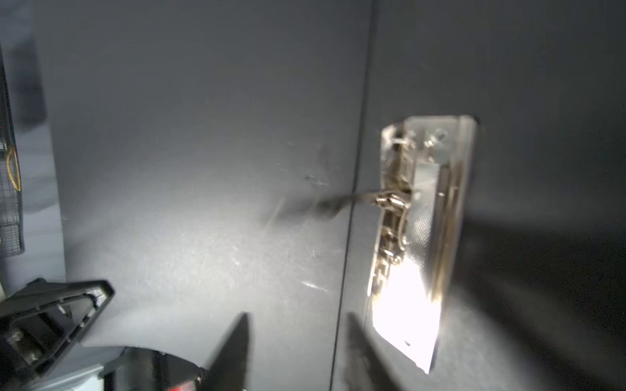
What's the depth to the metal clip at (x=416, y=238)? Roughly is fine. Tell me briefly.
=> 11 cm, roughly.
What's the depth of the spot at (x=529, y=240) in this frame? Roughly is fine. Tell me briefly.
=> Maybe 8 cm.
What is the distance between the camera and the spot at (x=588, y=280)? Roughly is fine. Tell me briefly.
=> 7 cm or so.
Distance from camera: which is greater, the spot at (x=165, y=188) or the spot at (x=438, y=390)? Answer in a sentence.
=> The spot at (x=165, y=188) is further.
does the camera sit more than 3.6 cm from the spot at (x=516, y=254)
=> Yes.
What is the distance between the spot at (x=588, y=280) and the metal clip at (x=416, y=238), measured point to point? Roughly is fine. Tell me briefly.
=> 5 cm
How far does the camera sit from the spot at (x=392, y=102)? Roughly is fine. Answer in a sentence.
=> That's 11 cm.
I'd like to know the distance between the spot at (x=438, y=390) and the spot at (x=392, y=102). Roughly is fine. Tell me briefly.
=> Approximately 12 cm.
